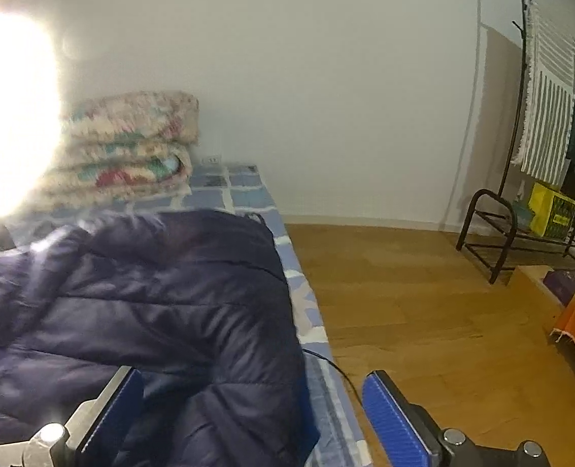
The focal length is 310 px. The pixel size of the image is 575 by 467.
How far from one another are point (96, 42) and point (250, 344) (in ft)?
4.04

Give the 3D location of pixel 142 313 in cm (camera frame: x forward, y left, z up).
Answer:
(21.8, 11.2, -6.0)

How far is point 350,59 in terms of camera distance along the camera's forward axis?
1.13m

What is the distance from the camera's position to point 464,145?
1.39m

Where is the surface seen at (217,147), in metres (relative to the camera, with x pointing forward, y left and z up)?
(1.208, 0.269, 0.353)

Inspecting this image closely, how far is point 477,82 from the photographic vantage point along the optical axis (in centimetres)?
122.6

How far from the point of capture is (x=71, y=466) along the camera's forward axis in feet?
0.15

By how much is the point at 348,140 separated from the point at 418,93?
0.42m

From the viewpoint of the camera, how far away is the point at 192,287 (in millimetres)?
246

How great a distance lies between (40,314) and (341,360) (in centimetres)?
79.7

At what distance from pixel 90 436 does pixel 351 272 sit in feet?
4.08

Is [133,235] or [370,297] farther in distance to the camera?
[370,297]

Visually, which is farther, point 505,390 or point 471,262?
point 471,262

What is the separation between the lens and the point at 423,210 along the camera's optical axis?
1557 mm

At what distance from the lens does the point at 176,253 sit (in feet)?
0.88

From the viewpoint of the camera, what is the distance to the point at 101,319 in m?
0.21

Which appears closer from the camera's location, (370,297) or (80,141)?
(80,141)

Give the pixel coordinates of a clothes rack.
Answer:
(513, 222)
